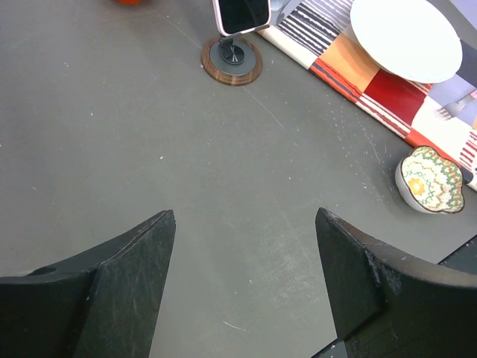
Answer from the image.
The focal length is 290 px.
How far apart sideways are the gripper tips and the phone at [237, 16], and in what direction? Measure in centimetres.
left: 1.0

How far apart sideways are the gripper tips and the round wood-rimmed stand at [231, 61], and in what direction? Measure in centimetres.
left: 2.0

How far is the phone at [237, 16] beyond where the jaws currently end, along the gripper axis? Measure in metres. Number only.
0.305

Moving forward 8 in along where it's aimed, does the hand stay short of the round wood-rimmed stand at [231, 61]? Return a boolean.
true

